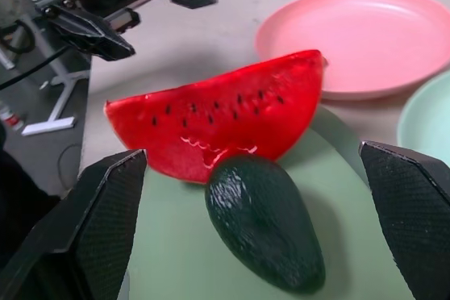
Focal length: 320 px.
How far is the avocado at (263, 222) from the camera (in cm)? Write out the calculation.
Actual size: about 8.6 cm
Edges: (231, 157), (298, 293)
Size in pixels = sqrt((298 - 231)^2 + (293 - 157)^2) = 152 px
Distance from the camera = focal length * actual size / size in pixels = 320 * 8.6 / 152 = 18.1 cm
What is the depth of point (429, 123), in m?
0.24
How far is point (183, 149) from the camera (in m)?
0.24
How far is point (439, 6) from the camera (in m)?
0.32
